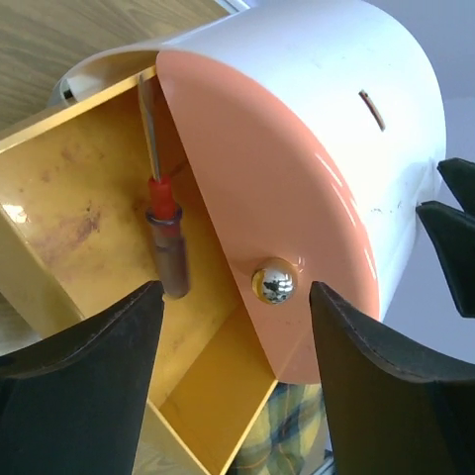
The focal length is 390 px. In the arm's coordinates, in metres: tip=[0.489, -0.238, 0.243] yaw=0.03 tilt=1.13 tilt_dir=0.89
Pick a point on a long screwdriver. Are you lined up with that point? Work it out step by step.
Long screwdriver: at (163, 213)
Where the gripper would land if lowered vertically: (74, 261)
Error right in the picture ~ 0.041 m
Error up in the picture ~ 0.026 m
Picture right, in the arm's axes = (cos(yaw), sin(yaw)) = (cos(0.03), sin(0.03)) = (1.000, 0.030)
Picture up, in the arm's axes = (-sin(yaw), cos(yaw)) = (-0.030, 1.000)
Move = error right * picture right + error up * picture up = 0.041 * (1.000, 0.030) + 0.026 * (-0.030, 1.000) = (0.040, 0.027) m
New position = tip + move = (0.489, -0.238) + (0.040, 0.027) = (0.529, -0.211) m
Length of the move = sqrt(0.040**2 + 0.027**2) = 0.048 m
Lined up (within 0.02 m)? 0.048 >= 0.02, so no
